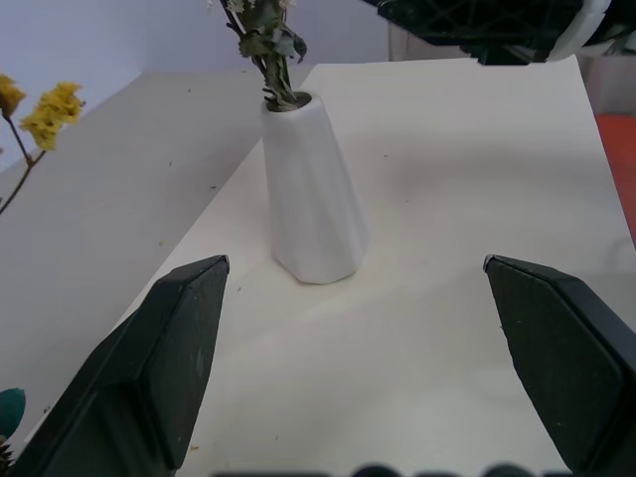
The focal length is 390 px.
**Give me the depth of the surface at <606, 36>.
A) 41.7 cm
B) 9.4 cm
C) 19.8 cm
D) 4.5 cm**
C

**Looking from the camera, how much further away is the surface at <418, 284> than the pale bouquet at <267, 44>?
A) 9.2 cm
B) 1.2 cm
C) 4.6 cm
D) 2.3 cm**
A

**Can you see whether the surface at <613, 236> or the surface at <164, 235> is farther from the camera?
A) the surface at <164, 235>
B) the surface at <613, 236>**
A

